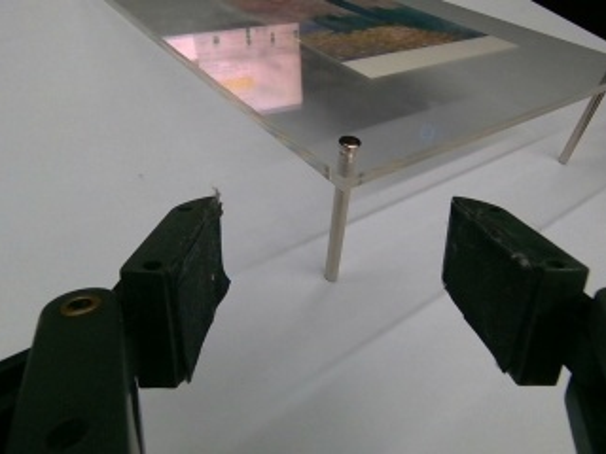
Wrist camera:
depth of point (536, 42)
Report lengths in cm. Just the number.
27
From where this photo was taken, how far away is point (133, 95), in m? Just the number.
0.25
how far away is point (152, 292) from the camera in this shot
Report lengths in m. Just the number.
0.07
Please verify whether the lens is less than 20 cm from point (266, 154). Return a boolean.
False
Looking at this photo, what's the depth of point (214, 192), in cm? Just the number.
21
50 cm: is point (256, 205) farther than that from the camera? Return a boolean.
False
